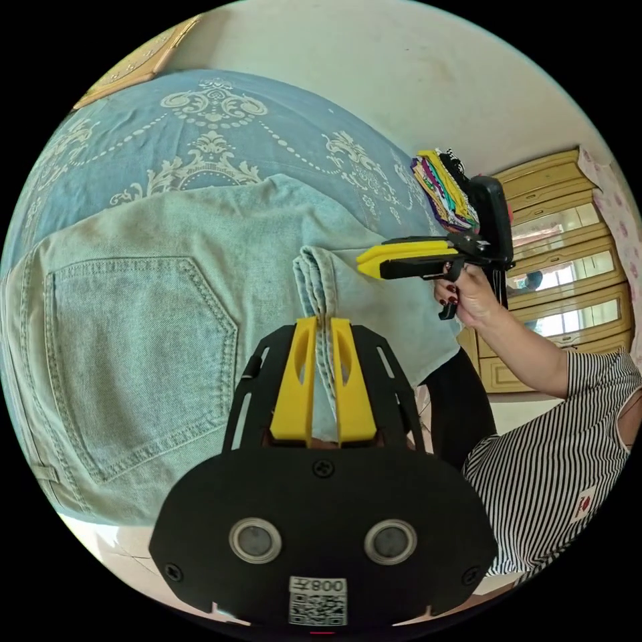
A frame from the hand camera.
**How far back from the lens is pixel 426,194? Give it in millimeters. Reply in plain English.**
Looking through the camera, pixel 426,194 is about 790 mm away.

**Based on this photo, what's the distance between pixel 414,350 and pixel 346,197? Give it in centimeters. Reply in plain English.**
Measured point to point, pixel 414,350 and pixel 346,197 are 36.1 cm apart.

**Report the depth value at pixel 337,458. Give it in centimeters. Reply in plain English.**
The camera sees pixel 337,458 at a depth of 4.9 cm.

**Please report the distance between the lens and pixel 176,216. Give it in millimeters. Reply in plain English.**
Seen from the camera, pixel 176,216 lies at a depth of 146 mm.

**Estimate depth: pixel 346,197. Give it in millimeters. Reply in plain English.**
Looking through the camera, pixel 346,197 is about 359 mm away.

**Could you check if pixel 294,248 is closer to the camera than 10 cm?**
no

